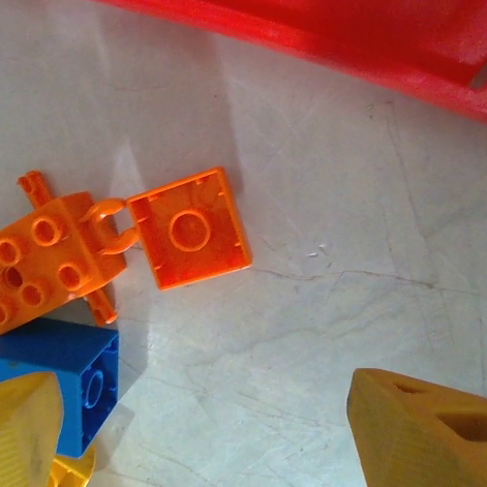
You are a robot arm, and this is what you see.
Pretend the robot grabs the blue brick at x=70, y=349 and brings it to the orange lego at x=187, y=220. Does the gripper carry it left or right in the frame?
Right

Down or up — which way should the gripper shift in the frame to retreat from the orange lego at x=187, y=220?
Down

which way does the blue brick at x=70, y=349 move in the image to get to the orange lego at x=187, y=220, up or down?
Up

